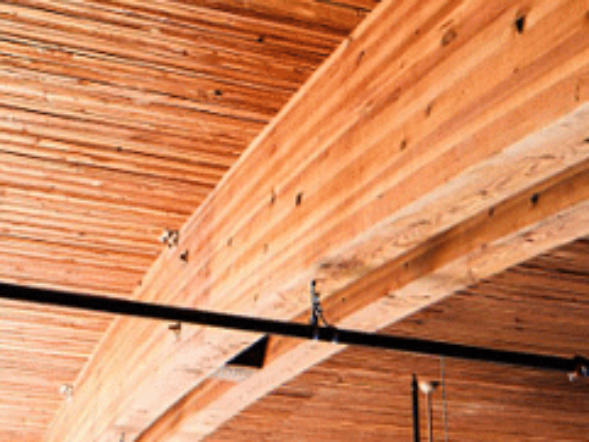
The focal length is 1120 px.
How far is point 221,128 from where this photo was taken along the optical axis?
19.4ft

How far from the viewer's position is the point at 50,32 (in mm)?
5149

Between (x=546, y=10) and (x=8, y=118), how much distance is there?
11.0ft

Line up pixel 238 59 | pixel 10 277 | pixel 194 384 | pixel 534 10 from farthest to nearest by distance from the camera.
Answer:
1. pixel 10 277
2. pixel 194 384
3. pixel 238 59
4. pixel 534 10

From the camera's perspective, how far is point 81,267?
7.56m

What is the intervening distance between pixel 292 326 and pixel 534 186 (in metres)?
1.16

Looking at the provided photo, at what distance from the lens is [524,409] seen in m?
9.13

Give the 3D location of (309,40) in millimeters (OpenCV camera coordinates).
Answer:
(67, -826, 5101)

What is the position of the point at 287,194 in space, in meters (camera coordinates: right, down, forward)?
(-0.03, -0.13, 5.25)

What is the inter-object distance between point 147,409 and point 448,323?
1974mm

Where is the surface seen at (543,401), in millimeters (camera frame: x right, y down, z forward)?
(1999, 1452, 8953)

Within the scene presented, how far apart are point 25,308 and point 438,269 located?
14.2 ft

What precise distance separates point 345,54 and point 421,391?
4326mm

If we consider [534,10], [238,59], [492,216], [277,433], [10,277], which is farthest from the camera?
[277,433]

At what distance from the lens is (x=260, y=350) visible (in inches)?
248

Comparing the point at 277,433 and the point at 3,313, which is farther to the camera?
the point at 277,433

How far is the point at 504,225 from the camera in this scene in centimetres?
419

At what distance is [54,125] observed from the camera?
5946 millimetres

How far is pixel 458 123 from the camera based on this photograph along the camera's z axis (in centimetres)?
375

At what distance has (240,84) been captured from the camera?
216 inches

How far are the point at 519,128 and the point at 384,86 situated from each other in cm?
118

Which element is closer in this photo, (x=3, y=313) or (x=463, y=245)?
(x=463, y=245)

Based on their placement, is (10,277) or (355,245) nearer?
(355,245)
